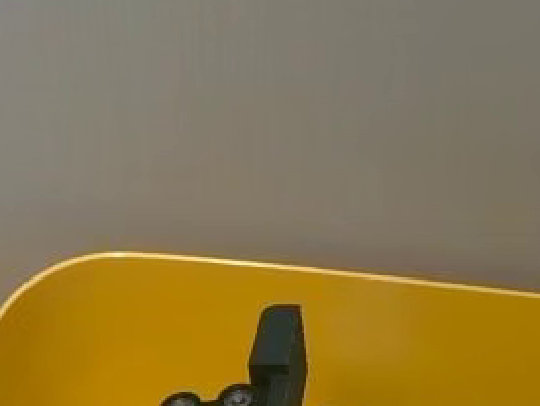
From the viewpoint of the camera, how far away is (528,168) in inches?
9.51

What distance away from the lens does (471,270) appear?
27.8cm

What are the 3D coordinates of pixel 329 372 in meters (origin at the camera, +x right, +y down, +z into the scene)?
(0.022, 0.062, 0.299)

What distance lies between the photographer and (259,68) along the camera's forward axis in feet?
0.761

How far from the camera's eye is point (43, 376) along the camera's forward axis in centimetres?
28.4

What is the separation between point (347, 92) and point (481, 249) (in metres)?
0.079

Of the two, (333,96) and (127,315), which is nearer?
(333,96)

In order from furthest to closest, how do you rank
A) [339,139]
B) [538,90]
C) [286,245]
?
[286,245] > [339,139] > [538,90]

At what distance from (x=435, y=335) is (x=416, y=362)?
0.048 ft

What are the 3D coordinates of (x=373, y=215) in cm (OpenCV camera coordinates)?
(3.5, 0.4, 26.7)

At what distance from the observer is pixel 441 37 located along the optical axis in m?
0.214

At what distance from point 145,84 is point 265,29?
0.139 ft

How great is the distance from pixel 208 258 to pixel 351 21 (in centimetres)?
11.2

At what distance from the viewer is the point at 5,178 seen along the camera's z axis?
279mm

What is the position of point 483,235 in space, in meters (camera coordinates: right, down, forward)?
(0.072, 0.011, 0.265)

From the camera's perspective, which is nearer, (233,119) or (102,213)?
(233,119)

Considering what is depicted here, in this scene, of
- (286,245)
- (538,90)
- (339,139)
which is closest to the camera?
(538,90)

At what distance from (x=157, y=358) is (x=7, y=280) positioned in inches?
2.53

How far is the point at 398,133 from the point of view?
0.240 m

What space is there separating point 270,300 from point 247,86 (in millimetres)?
81

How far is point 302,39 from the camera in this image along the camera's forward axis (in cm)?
22.3

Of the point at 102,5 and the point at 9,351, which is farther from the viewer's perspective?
the point at 9,351

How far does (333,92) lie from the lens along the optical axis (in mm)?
234
